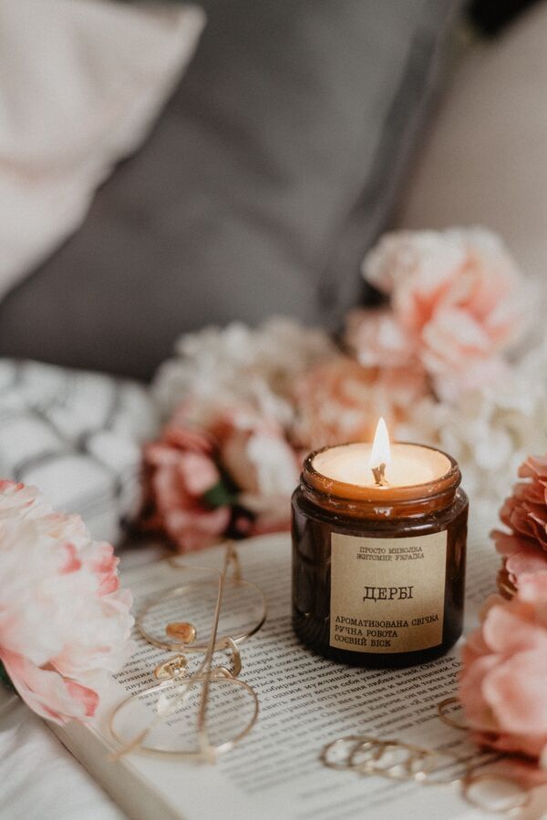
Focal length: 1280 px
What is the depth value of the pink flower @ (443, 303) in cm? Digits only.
62.4
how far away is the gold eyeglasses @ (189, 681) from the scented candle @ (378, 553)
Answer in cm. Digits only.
8.6
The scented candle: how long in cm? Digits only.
9.3
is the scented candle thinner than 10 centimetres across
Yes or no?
yes
